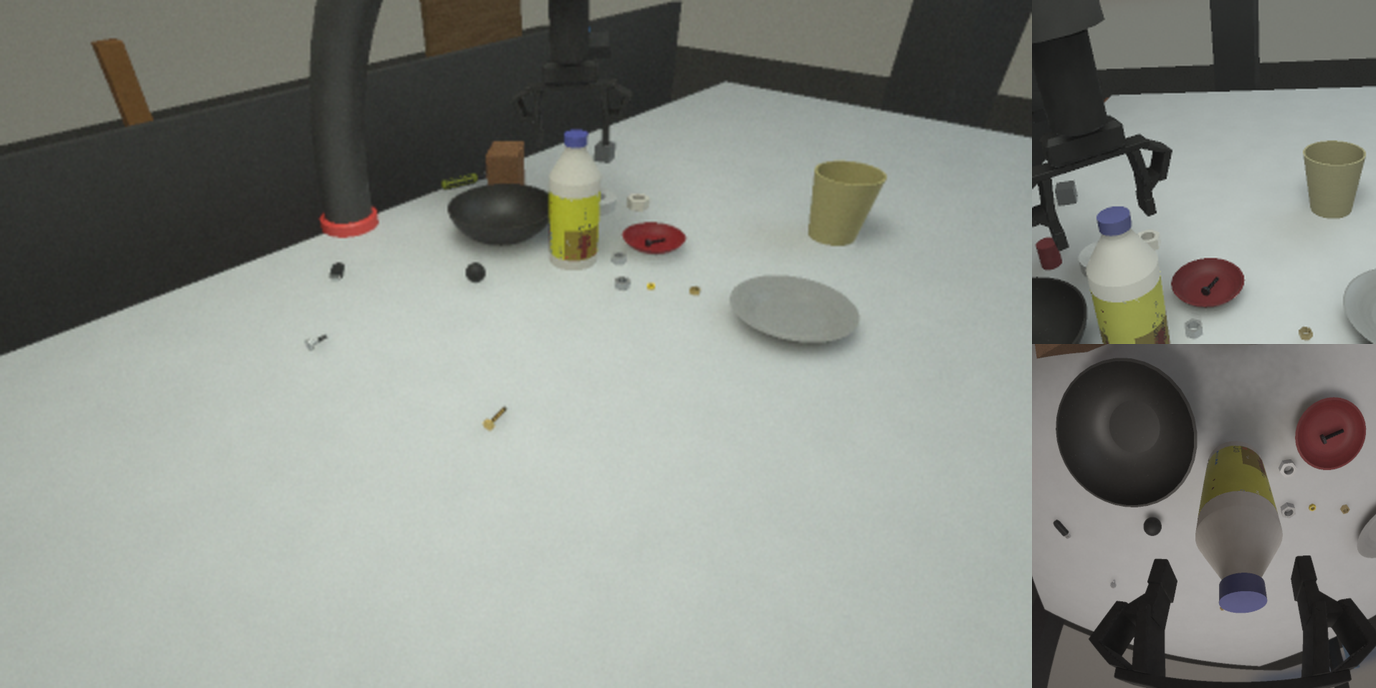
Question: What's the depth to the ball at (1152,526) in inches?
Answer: Roughly 12.0 inches.

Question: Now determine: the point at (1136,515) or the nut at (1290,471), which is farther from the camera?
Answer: The point at (1136,515) lies farther out.

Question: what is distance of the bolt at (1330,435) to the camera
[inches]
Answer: Somewhere near 8.2 inches.

